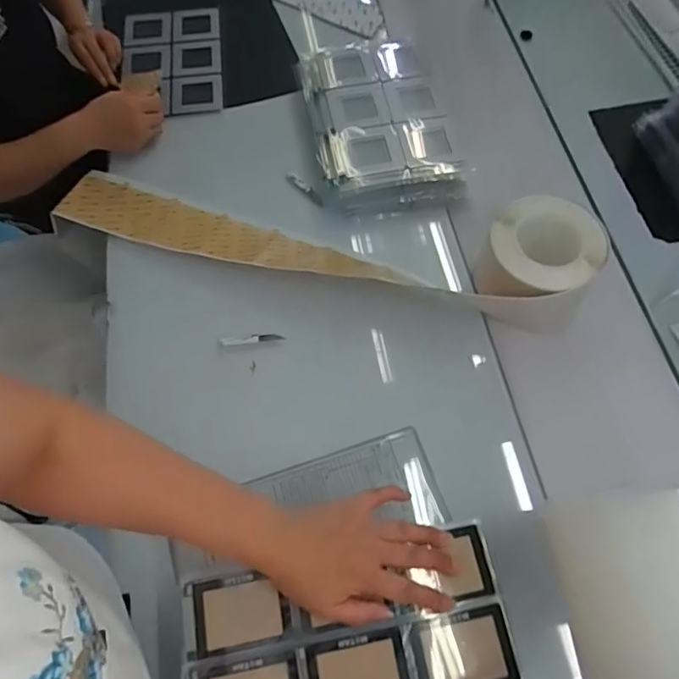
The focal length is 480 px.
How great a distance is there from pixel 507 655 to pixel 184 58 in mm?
992

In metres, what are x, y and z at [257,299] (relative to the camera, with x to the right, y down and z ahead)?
(-0.109, -0.053, 0.638)

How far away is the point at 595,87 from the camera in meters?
0.976

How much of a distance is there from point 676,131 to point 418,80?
0.386m

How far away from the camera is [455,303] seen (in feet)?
1.936

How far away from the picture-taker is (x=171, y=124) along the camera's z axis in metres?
0.842

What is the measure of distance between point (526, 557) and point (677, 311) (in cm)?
37.6

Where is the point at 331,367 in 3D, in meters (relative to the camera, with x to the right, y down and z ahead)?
(-0.010, 0.036, 0.606)

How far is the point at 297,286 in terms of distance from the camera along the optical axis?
0.627 meters

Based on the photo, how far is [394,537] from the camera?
44.0cm

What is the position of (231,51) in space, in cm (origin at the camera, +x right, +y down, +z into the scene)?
(-19.8, -52.8, 87.9)

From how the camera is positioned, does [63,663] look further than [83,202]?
No

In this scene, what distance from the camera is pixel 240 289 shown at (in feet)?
2.114

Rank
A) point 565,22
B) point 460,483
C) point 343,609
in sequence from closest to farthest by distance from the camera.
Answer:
point 343,609 → point 460,483 → point 565,22

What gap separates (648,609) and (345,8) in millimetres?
990

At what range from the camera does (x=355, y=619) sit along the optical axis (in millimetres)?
420

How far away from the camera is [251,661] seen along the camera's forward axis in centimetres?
41.6

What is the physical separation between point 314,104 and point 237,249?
0.280 metres

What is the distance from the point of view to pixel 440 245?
855mm

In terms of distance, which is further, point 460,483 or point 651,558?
point 460,483

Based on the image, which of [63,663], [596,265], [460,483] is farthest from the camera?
[460,483]

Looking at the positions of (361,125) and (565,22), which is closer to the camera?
(361,125)

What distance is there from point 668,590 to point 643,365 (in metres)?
0.453
